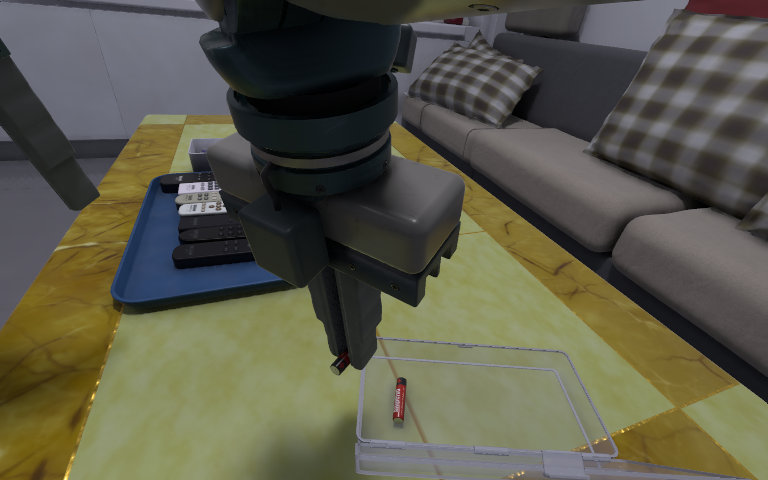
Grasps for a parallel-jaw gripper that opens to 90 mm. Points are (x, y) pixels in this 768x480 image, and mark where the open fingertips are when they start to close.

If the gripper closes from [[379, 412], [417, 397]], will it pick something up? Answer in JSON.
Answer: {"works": true}

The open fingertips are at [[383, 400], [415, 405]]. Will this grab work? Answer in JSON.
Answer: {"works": true}

